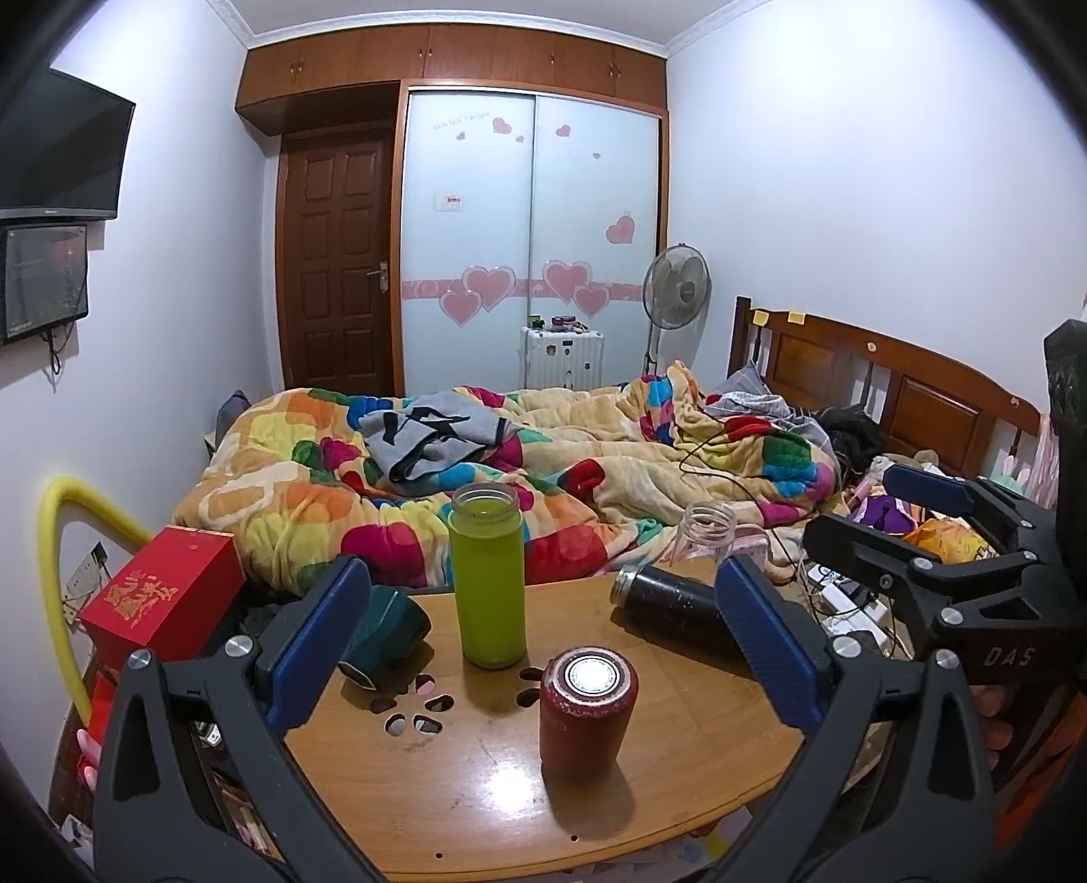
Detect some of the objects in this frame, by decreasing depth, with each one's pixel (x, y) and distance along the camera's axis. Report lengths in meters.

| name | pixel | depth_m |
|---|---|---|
| white suitcase | [573, 361] | 1.935 |
| electric fan | [677, 283] | 1.808 |
| colorful blanket | [603, 479] | 0.809 |
| white power strip | [847, 619] | 0.560 |
| clear glass jar | [707, 530] | 0.424 |
| black thermos bottle | [683, 609] | 0.378 |
| dark green cup | [393, 625] | 0.332 |
| green bottle | [486, 543] | 0.309 |
| dark red canister | [588, 695] | 0.209 |

